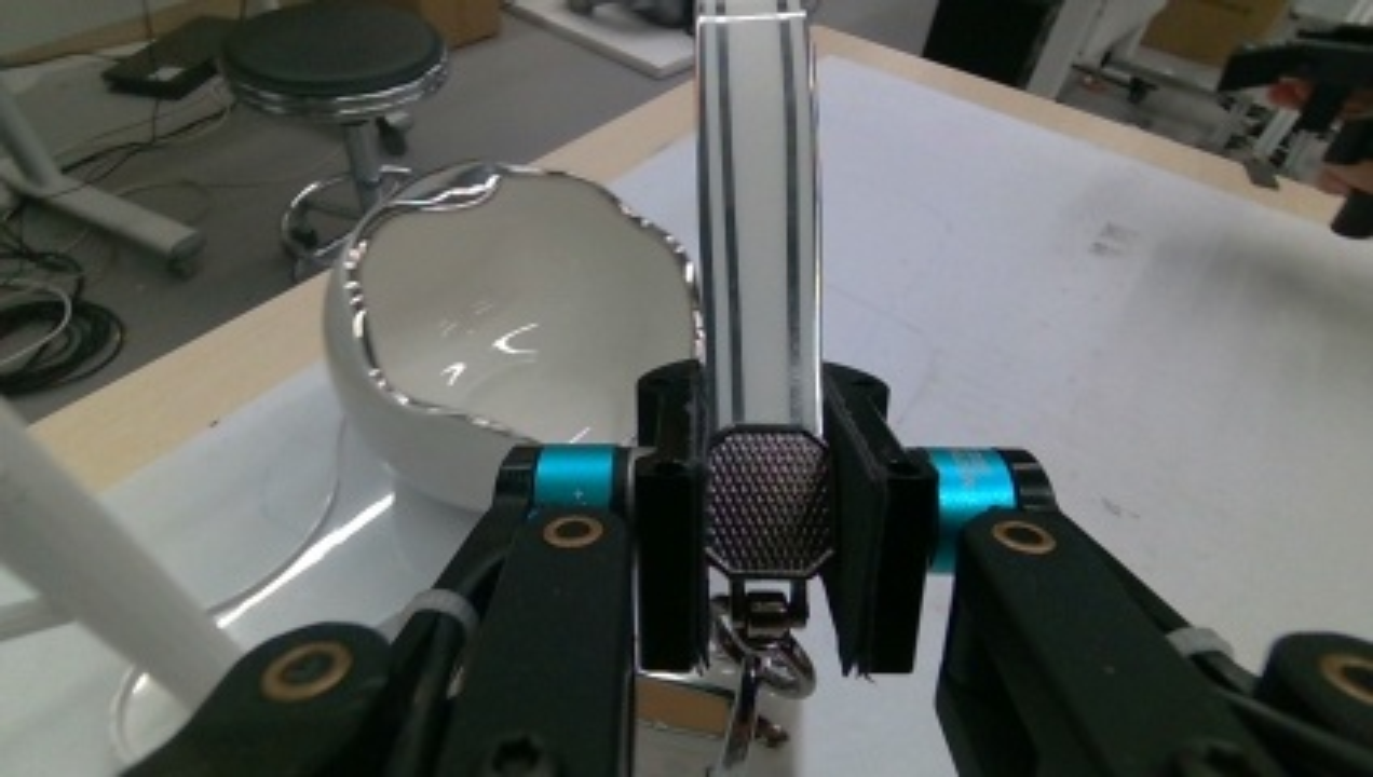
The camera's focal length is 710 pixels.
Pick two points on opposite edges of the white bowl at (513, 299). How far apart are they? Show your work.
Real size: about 13.4 cm
Edges: (337, 394), (678, 243)
Size in pixels = sqrt((678 - 337)^2 + (394 - 243)^2) = 373 px
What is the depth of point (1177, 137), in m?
2.130
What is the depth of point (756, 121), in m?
0.088
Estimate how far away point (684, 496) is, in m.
0.077
